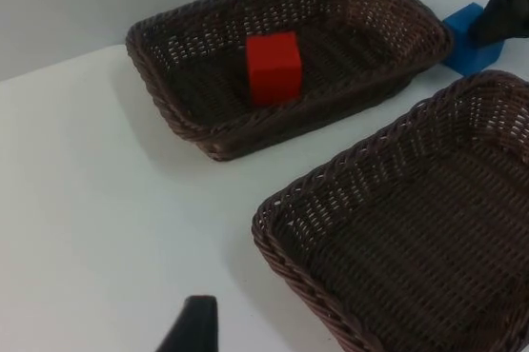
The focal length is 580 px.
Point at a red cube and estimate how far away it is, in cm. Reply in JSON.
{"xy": [274, 68], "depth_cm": 55.8}
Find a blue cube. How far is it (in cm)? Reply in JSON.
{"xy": [466, 48], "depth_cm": 61.0}
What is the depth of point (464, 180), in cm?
52.7
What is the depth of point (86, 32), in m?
0.677
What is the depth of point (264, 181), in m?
0.557
